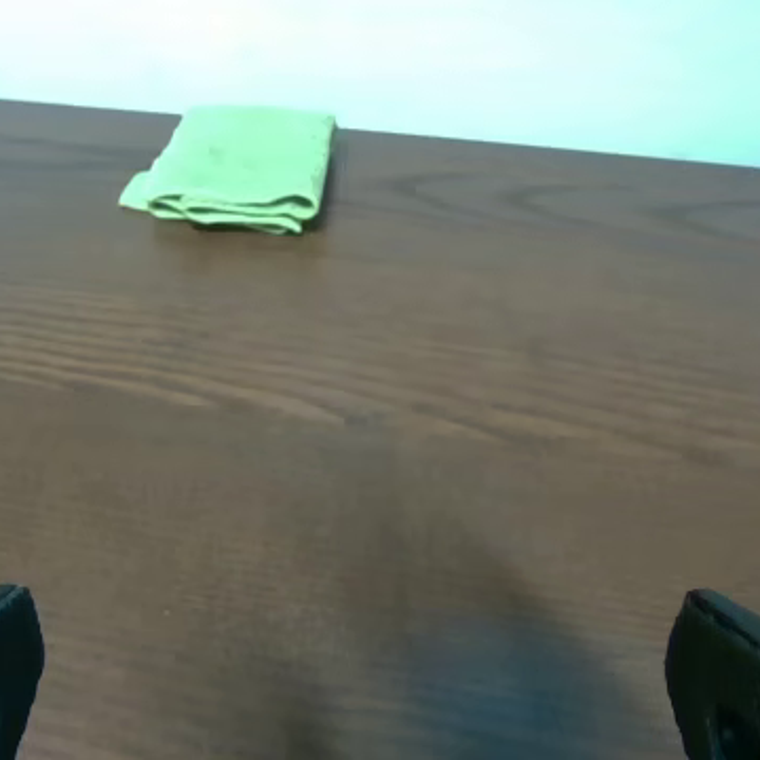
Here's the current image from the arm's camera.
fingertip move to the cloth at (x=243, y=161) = left by 0.074 metres / up by 0.001 metres / forward by 0.419 metres
